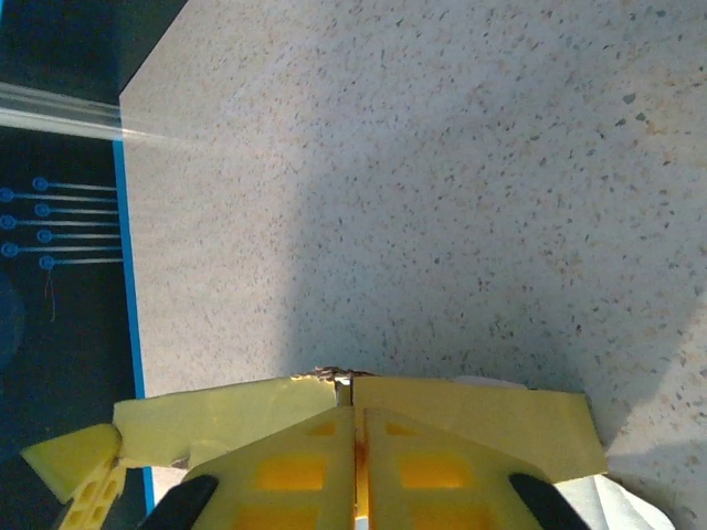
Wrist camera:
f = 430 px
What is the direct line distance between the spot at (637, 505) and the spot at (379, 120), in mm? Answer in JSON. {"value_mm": 224}
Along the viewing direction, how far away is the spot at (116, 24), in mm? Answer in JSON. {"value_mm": 463}
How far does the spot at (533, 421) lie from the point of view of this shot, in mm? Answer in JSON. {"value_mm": 145}
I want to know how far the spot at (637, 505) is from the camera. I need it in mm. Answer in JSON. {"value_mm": 167}
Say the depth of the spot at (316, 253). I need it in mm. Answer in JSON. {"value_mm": 306}
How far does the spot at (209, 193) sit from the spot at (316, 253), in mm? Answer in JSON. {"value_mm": 174}
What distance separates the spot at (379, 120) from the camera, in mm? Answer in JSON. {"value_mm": 257}
